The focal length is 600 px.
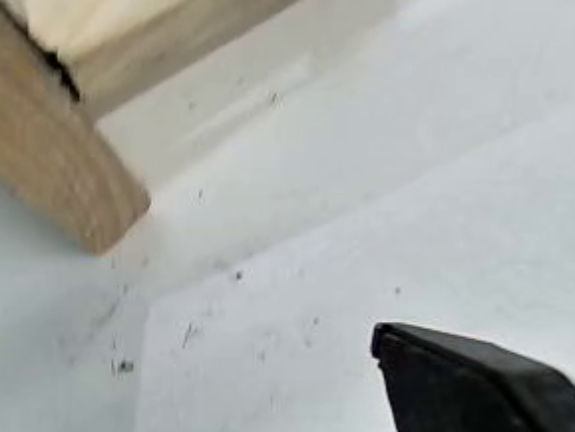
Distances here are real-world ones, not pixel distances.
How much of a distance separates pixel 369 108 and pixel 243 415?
0.095 meters

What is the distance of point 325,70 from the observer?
195 millimetres

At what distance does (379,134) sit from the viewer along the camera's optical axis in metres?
0.184

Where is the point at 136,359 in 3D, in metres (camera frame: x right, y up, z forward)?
(-0.041, -0.039, 0.157)

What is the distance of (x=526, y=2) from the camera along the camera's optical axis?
0.199m

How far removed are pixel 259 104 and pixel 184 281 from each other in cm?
6.0

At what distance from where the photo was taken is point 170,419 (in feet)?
0.488

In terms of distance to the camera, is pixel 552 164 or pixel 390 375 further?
pixel 552 164

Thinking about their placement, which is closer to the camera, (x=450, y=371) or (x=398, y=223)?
(x=450, y=371)

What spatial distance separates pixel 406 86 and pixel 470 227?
4.7 centimetres

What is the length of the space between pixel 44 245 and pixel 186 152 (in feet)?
0.170

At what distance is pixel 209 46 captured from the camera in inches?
7.73

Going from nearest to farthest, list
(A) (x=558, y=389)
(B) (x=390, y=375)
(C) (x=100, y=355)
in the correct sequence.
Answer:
(A) (x=558, y=389)
(B) (x=390, y=375)
(C) (x=100, y=355)

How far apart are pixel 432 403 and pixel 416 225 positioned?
0.088 m

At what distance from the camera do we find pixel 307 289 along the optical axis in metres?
0.163

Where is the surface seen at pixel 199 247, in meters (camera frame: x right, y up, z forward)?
(-0.025, -0.009, 0.171)

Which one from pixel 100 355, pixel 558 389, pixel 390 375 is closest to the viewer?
pixel 558 389

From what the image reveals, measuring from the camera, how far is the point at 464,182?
0.573ft

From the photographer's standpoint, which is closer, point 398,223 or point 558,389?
point 558,389

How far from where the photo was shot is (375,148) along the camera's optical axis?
0.182 m

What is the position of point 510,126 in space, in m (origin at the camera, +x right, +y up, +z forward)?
(0.058, 0.023, 0.181)

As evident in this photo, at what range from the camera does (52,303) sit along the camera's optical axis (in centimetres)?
16.6

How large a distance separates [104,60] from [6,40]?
2.08 inches
